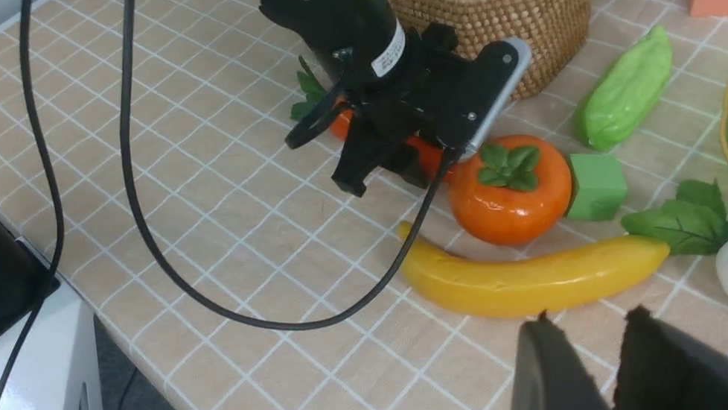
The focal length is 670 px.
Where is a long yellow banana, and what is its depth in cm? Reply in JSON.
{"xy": [515, 289], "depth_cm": 45.2}
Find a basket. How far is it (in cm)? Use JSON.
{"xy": [525, 2], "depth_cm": 51.8}
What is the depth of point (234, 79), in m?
0.719
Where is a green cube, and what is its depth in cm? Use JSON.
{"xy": [601, 188], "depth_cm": 48.3}
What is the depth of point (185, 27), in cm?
80.6
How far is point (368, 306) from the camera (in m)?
0.503
